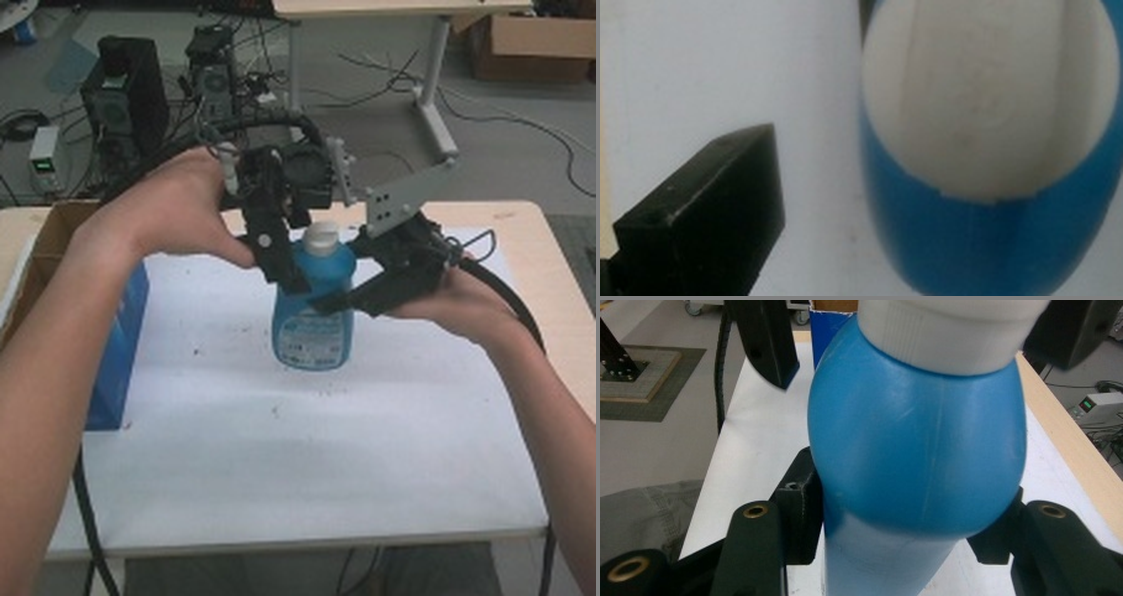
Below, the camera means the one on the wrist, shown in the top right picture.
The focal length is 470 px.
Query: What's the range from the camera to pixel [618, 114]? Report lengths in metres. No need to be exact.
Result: Approx. 0.42 m.
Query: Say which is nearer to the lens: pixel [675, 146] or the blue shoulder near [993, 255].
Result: The blue shoulder near [993, 255].
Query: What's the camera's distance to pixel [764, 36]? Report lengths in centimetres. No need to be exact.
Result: Approx. 38 cm.
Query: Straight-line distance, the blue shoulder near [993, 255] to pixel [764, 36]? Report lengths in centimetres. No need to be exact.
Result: Approx. 33 cm.
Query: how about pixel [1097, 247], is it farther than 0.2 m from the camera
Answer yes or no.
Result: Yes.
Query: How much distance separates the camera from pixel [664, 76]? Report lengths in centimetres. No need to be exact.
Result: Approx. 40 cm.
